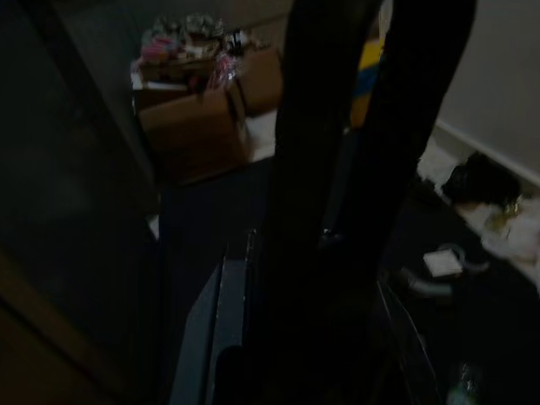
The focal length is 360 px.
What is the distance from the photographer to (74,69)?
105.2 cm

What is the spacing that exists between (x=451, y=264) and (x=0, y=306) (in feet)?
3.084

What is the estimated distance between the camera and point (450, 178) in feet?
3.538

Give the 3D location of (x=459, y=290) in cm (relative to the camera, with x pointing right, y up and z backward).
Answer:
(46.0, -21.5, -84.7)

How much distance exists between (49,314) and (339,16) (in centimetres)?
68.0

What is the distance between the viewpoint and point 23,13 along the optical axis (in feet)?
2.665

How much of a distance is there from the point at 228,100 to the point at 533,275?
114.5cm

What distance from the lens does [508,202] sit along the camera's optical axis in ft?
3.185

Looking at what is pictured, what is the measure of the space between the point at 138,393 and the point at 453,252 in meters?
0.850

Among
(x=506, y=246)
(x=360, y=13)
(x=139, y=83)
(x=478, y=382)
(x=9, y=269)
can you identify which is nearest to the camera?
(x=360, y=13)

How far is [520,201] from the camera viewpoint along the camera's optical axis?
3.039ft

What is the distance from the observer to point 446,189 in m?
1.079

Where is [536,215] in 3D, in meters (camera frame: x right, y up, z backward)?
(0.675, -0.032, -0.881)

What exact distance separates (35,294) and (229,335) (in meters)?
0.623

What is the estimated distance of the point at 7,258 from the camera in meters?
0.525

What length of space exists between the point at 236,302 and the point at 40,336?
2.165 feet

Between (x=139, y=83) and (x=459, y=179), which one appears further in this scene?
(x=139, y=83)

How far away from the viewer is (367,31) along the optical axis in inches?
2.70

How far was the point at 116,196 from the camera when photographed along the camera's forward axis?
3.214 ft

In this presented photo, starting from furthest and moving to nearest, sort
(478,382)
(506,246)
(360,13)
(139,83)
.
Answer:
(139,83)
(506,246)
(478,382)
(360,13)

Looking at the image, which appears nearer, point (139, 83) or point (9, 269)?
point (9, 269)

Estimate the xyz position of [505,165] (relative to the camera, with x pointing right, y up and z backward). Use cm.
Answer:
(69.0, 10.9, -101.7)

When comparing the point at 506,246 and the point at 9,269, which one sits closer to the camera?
the point at 9,269
